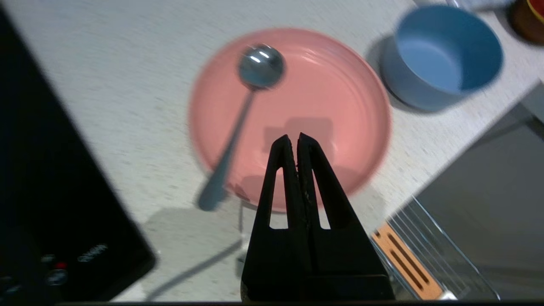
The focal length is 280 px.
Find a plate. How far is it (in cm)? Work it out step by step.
Location: (331, 97)
Opposite edges: (188, 124), (389, 103)
Size in the image = √((389 - 188)² + (124 - 103)²) = 202 px
True size ≈ 19.9 cm
Distance = focal length × true size / size in the image = 280 × 19.9 / 202 = 27.6 cm
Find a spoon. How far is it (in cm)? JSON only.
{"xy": [250, 93], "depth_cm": 29.8}
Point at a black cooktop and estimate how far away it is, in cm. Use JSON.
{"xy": [51, 191], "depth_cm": 25.9}
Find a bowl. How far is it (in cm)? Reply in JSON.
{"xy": [446, 55], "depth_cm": 31.7}
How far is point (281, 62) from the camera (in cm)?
29.0
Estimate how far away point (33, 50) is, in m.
0.31
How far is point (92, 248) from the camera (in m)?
0.24
